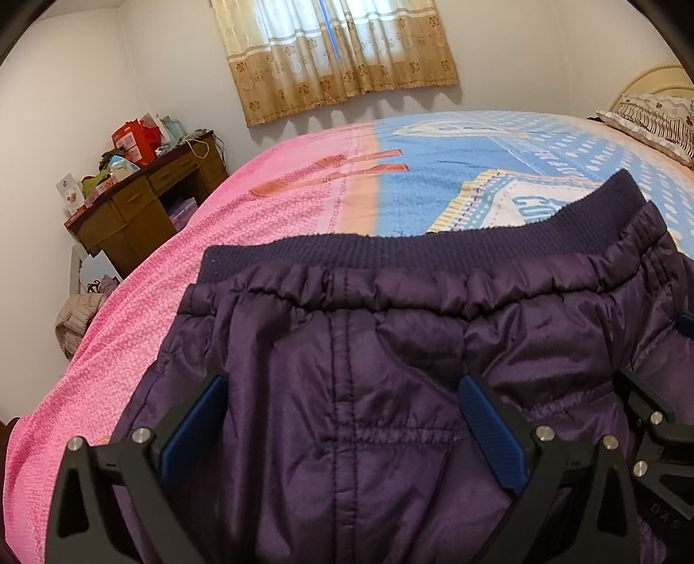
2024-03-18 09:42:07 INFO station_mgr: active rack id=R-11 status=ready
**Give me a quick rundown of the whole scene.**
A robot's or hand-held gripper's black jaws with blue pads are at a dark purple padded garment on a bed with colorful bedding. Behind it is a white-walled room with a patterned curtain over a window. A wooden desk piled with assorted items stands off to the left.

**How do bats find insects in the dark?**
Most insect-eating bats use echolocation, making calls and listening for the echoes.

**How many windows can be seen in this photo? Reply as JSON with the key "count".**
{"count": 1}

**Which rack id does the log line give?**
Rack R-11

**Estimate how far from the lens the purple padded jacket seen at (358, 373) is.**
103 millimetres

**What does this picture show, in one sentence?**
It shows a gripper camera's view of a purple padded garment on a bed in a bedroom.

